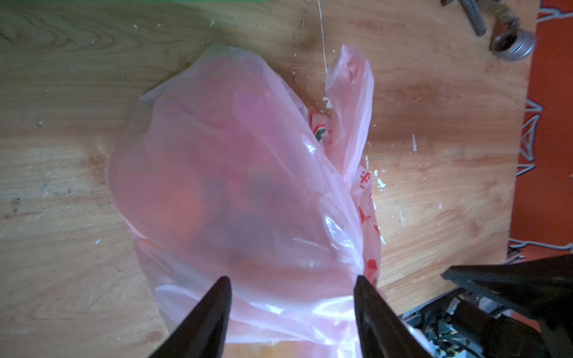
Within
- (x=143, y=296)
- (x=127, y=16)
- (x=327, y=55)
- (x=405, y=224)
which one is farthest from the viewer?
(x=405, y=224)

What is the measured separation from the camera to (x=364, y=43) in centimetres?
27.0

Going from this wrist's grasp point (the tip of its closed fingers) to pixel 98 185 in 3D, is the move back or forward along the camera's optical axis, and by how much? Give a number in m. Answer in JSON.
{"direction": "forward", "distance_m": 0.082}

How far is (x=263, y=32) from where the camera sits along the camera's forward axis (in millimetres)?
216

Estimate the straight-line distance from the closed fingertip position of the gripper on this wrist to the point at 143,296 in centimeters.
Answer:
19.3

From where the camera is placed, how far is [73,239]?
0.571 feet

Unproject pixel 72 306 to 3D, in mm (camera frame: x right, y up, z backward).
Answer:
(-196, -112, -179)

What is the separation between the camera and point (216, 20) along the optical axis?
7.76 inches

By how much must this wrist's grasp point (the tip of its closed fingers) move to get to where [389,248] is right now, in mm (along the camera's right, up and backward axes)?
(167, -69, -244)

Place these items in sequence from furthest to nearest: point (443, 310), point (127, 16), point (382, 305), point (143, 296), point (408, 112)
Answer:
point (443, 310) → point (408, 112) → point (143, 296) → point (127, 16) → point (382, 305)

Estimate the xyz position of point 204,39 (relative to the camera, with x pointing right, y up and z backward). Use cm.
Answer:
(-8.4, 12.0, -19.5)

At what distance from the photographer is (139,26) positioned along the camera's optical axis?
0.174 meters

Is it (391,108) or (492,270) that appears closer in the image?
(492,270)

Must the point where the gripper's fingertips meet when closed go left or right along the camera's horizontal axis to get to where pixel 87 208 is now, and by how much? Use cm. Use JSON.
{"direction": "left", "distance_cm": 17.7}

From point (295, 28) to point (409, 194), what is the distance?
0.963 ft

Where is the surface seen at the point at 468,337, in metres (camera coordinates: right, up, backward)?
(0.339, -0.296, -0.383)

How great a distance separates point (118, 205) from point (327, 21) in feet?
0.938

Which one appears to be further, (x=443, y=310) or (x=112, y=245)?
(x=443, y=310)

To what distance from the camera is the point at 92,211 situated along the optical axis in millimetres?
177

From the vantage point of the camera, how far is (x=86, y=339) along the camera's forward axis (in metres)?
0.186

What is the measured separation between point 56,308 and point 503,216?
789 millimetres

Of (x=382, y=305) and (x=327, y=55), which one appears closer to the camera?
(x=382, y=305)

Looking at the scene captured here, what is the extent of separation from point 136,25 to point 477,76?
0.530 metres

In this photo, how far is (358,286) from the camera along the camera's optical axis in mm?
88

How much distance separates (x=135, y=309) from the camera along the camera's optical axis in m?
0.199

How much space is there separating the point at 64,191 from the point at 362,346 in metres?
0.241

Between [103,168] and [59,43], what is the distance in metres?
0.094
